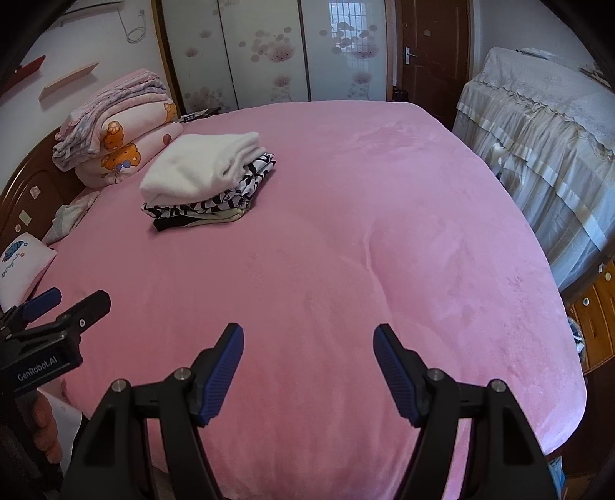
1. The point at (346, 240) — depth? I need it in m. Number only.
0.413
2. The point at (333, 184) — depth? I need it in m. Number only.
0.542
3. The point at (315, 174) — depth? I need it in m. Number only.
0.584
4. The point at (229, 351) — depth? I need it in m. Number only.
0.097
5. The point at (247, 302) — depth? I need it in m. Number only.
0.351
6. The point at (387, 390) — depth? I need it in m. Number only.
0.244
